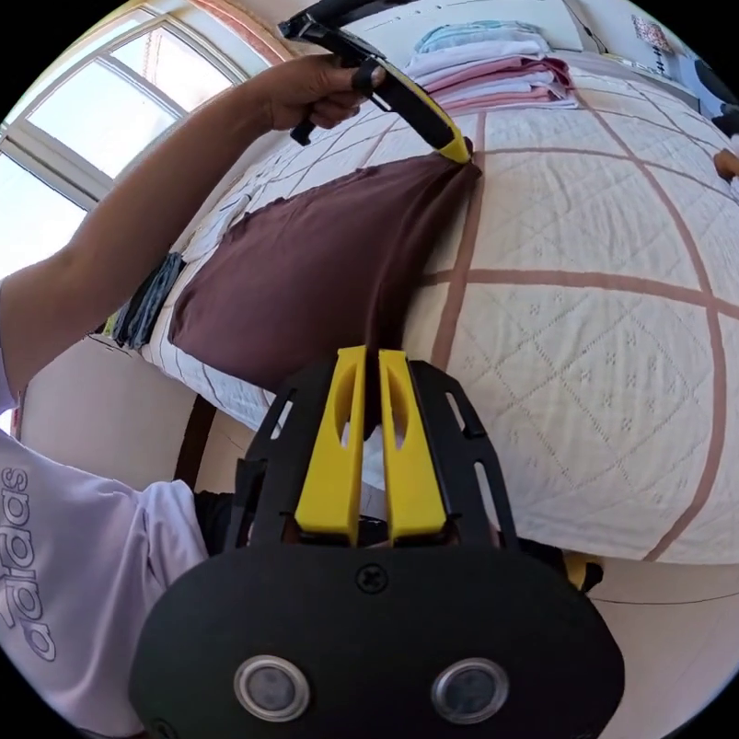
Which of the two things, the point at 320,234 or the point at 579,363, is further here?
the point at 320,234

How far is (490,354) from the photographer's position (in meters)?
0.151

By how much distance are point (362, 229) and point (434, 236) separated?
0.071 meters

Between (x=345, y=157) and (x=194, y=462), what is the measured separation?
176.2 centimetres

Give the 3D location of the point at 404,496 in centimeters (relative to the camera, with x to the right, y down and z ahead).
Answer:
(0.9, 3.4, 6.4)

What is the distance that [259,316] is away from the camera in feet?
0.903

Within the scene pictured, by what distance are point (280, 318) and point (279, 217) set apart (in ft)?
0.821

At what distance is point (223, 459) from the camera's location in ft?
4.216

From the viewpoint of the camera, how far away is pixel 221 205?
93.9cm

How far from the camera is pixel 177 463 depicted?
1288 mm

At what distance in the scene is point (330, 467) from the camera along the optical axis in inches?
2.80

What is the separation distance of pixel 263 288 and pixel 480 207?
9.90 inches

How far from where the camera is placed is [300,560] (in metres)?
0.045

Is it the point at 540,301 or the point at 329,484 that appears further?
the point at 540,301

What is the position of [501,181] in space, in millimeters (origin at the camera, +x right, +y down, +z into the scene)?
(126, -186, 195)

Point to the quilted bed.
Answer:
[637, 321]

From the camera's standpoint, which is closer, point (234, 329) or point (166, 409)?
point (234, 329)

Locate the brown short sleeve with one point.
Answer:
(305,274)

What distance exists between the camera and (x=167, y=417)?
124.2 cm
